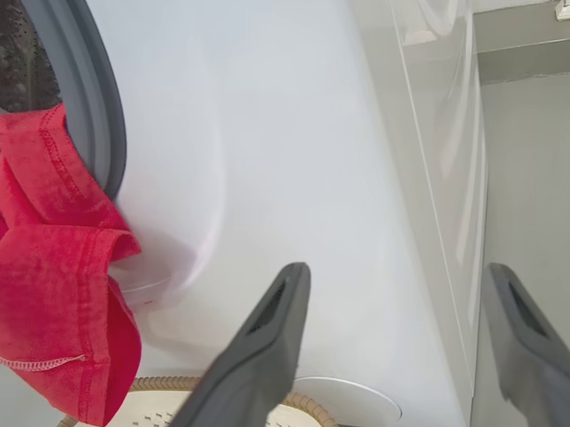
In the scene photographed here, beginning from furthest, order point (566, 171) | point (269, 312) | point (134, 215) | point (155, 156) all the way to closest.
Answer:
point (566, 171) → point (134, 215) → point (155, 156) → point (269, 312)

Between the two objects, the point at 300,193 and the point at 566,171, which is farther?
the point at 566,171

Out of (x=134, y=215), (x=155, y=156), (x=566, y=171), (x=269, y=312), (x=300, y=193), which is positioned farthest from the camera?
(x=566, y=171)

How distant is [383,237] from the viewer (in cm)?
22.7

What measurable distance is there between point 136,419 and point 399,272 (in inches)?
13.72

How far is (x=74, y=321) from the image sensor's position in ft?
1.039

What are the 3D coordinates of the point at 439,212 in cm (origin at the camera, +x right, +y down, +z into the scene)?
(9.7, 0.0, 26.2)

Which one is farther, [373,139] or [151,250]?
[151,250]

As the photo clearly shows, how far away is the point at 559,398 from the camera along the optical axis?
0.060 meters

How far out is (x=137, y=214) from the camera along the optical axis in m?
0.318

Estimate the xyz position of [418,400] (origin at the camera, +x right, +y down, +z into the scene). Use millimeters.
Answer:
(112, 160, 354)

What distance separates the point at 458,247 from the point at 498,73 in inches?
24.79

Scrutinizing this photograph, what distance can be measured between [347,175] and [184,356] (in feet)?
0.958

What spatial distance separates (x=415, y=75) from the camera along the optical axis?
8.43 inches

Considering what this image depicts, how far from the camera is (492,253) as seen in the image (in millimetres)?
537

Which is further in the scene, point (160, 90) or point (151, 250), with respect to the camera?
point (151, 250)

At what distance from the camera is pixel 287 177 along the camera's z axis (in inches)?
8.67

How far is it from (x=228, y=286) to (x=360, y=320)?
94mm

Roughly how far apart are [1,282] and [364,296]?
0.226m

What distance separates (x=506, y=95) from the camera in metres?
0.775

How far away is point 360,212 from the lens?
0.220m

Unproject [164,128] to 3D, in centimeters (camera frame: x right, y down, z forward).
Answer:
(-6.4, -4.6, 25.0)
